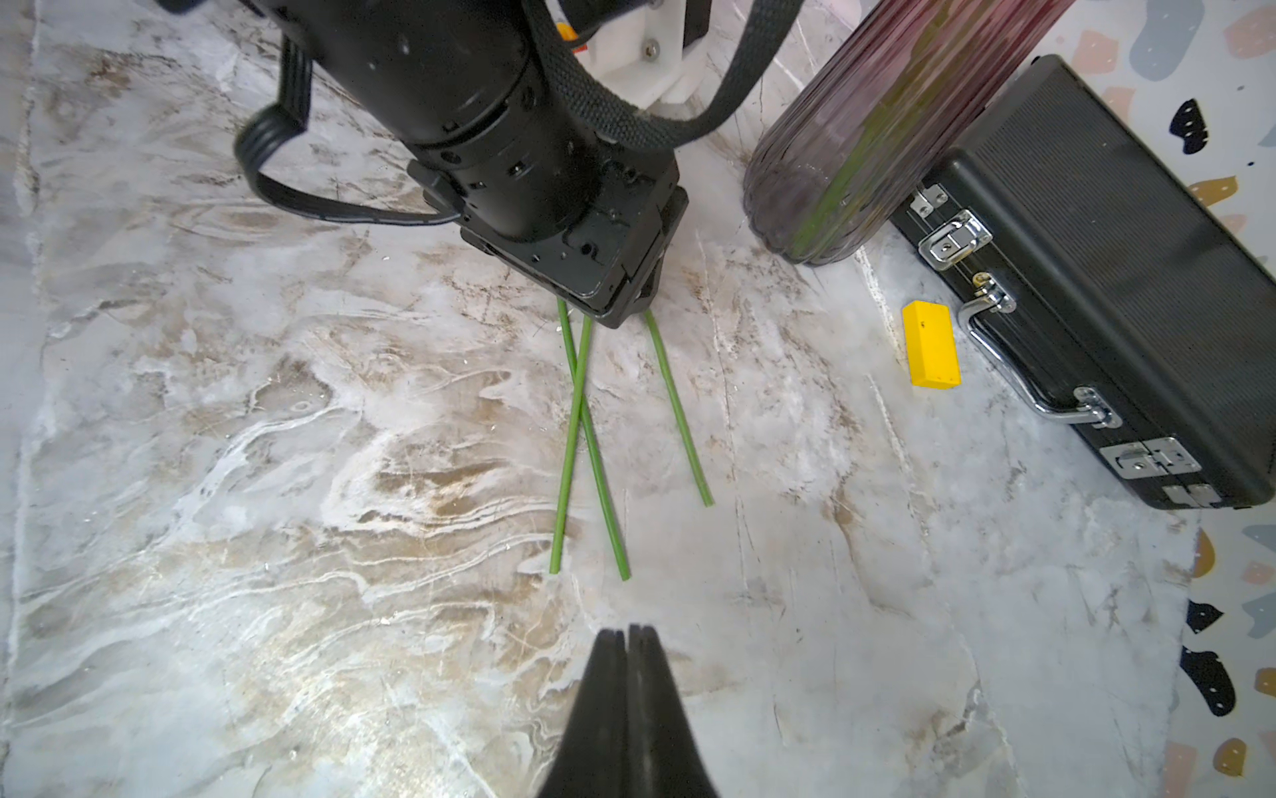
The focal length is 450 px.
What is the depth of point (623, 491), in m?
0.265
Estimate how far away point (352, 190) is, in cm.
27.3
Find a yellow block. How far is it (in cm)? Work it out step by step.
Pixel: (928, 322)
Opposite edges: (923, 301), (937, 388)
Apparent size = sqrt((937 - 923)**2 + (388 - 301)**2) = 88 px
Actual size ~ 6.2 cm
Depth = focal length * actual size / apparent size = 450 * 6.2 / 88 = 31.7 cm
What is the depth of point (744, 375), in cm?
30.3
